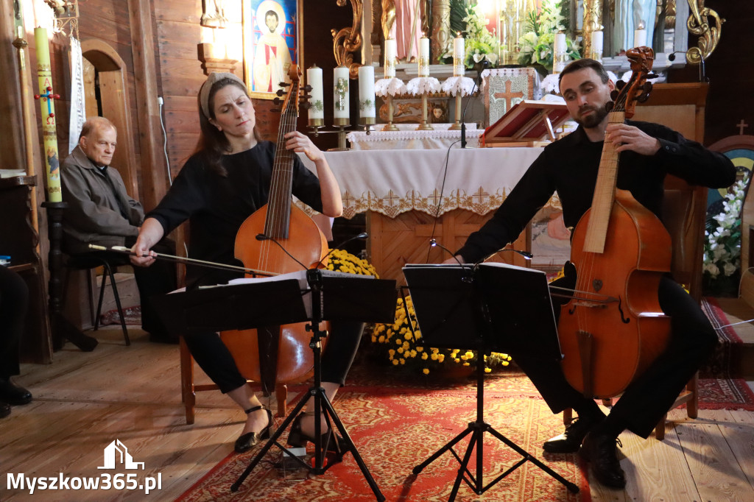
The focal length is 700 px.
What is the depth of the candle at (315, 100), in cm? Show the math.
Edges: (314, 65), (315, 128)
Physical size ≈ 33.2 cm
Size in pixels = √((315 - 314)² + (128 - 65)²) = 63 px
Depth = focal length × physical size / size in pixels = 700 × 33.2 / 63 = 368.9 cm
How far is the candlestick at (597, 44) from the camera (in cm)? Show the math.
Edges: (597, 30), (596, 60)
Physical size ≈ 18.4 cm
Size in pixels = √((597 - 596)² + (60 - 30)²) = 30 px
Depth = focal length × physical size / size in pixels = 700 × 18.4 / 30 = 429.3 cm
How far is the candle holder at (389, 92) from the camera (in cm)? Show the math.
Edges: (390, 77), (390, 130)
Physical size ≈ 33.6 cm
Size in pixels = 130 - 77 = 53 px
Depth = focal length × physical size / size in pixels = 700 × 33.6 / 53 = 443.8 cm
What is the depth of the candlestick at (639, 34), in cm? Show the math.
Edges: (640, 21), (640, 46)
Physical size ≈ 16.2 cm
Size in pixels = 46 - 21 = 25 px
Depth = focal length × physical size / size in pixels = 700 × 16.2 / 25 = 453.6 cm
